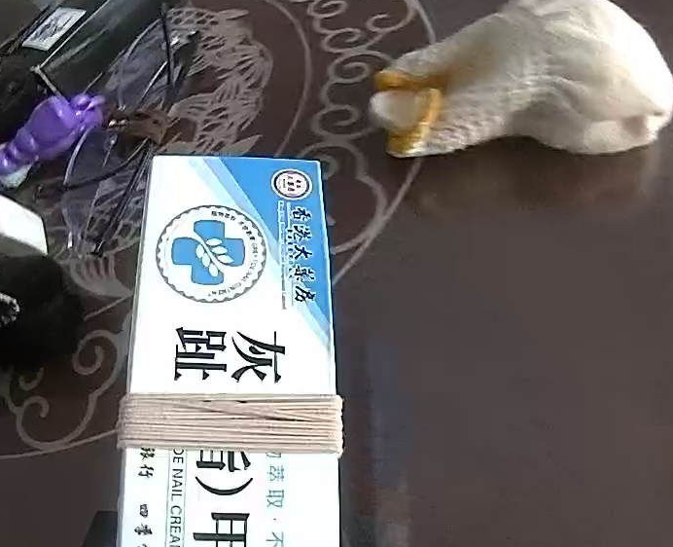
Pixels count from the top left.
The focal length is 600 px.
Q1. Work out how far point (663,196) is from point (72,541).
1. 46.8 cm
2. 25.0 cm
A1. 2.

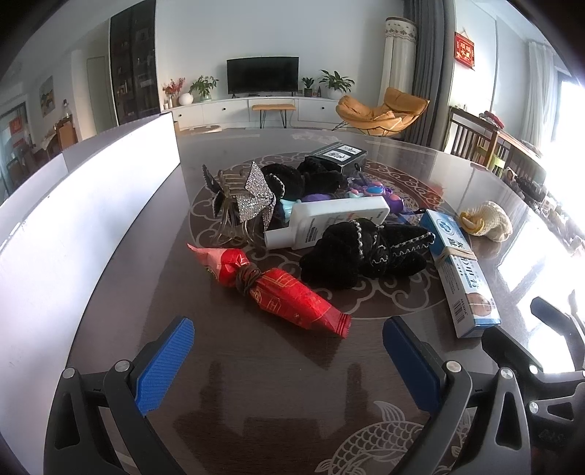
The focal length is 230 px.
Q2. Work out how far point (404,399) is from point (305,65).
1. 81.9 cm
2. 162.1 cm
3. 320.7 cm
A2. 3.

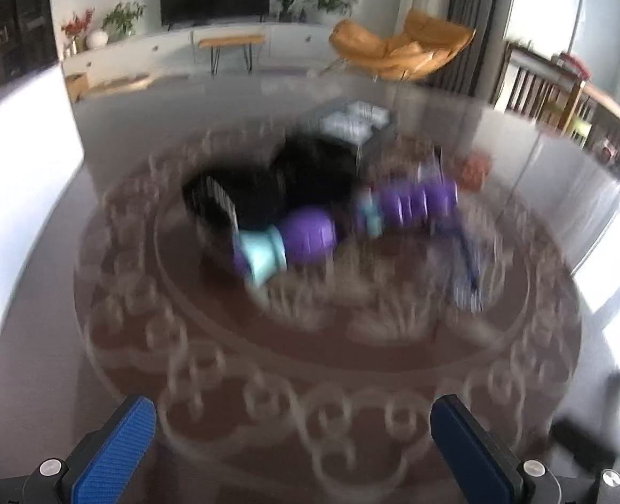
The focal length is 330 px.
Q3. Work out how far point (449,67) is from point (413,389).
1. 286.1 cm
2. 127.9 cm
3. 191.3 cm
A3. 1.

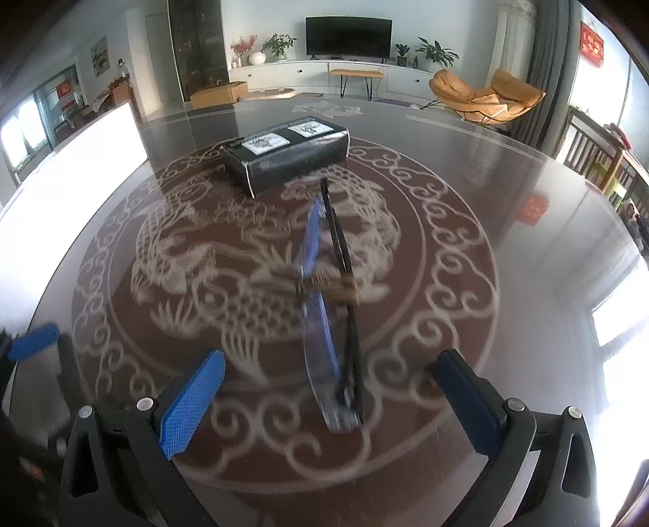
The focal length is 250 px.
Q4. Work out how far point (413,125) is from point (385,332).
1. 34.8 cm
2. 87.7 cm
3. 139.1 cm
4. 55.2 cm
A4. 1.

